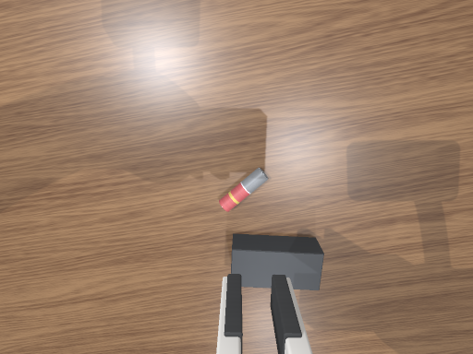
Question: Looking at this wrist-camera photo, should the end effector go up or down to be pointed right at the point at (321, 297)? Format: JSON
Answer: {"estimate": "down"}

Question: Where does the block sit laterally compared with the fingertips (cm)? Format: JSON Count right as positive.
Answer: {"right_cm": 2.8}

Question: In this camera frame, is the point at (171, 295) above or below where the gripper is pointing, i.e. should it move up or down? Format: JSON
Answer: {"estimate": "down"}

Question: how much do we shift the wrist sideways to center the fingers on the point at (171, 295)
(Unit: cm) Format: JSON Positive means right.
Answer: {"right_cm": -8.0}

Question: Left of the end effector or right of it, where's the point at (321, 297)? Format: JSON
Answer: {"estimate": "right"}

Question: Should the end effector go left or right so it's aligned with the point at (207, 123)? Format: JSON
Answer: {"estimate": "left"}

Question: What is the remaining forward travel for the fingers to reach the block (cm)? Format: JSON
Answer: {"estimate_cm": 11.5}

